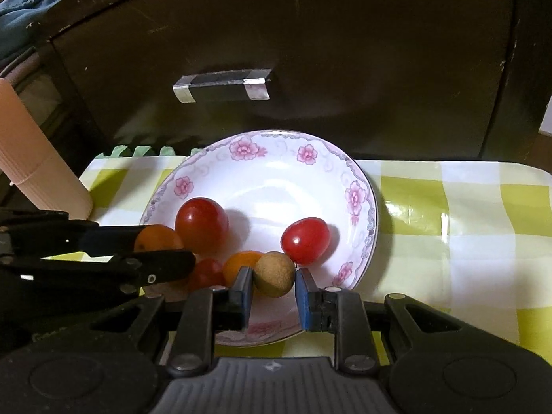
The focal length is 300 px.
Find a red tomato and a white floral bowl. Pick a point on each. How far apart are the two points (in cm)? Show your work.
Red tomato: pixel (306, 239), depth ≈ 19.6 cm
White floral bowl: pixel (270, 179), depth ≈ 26.3 cm
Difference across the image ≈ 5.2 cm
Depth difference = 26.3 − 19.6 = 6.7 cm
Straight-line distance = √(difference across the image² + depth difference²) = √(5.2² + 6.7²) = 8.5 cm
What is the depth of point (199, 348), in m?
0.062
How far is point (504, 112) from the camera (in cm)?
17.2
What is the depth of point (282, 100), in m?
0.244
